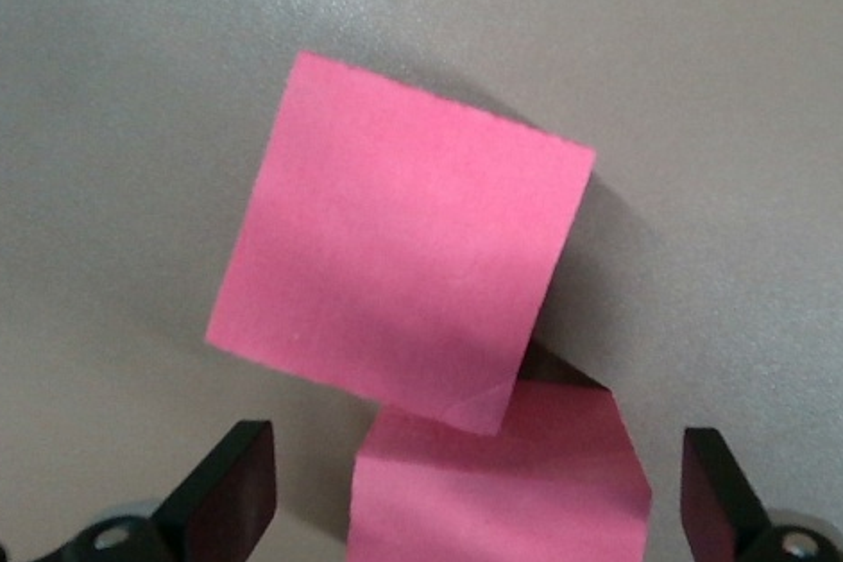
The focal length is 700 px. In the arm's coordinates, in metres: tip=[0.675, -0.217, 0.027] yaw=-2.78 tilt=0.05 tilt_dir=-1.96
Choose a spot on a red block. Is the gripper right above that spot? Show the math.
Red block: at (502, 525)
Where the gripper would land: (479, 463)
Offset right in the picture ≈ 0.006 m
Offset up in the picture ≈ 0.001 m
Picture right, in the arm's axes = (cos(yaw), sin(yaw)) = (cos(-2.78), sin(-2.78)) = (-0.935, -0.354)
Picture up, in the arm's axes = (-sin(yaw), cos(yaw)) = (0.354, -0.935)
Move = offset right * picture right + offset up * picture up = 0.006 * (-0.935, -0.354) + 0.001 * (0.354, -0.935) = (-0.005, -0.003) m
Goal = tip + move = (0.675, -0.217) + (-0.005, -0.003) = (0.670, -0.220) m
Length of the move = sqrt((-0.005)^2 + (-0.003)^2) = 0.006 m
Lined up (within 0.02 m)? 0.006 < 0.02, so yes
